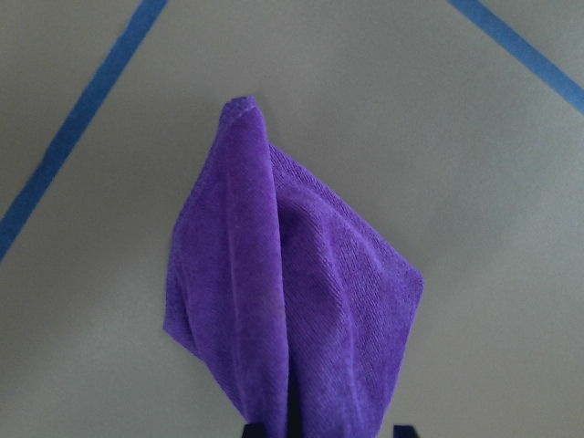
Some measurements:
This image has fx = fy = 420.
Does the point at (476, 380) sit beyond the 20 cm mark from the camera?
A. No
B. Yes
B. Yes
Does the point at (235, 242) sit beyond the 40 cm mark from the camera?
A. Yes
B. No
B. No
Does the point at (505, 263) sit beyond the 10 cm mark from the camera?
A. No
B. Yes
B. Yes
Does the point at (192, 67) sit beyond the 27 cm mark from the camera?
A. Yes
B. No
B. No
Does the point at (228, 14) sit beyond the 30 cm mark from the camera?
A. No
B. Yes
A. No
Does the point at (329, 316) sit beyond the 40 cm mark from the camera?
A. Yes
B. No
B. No
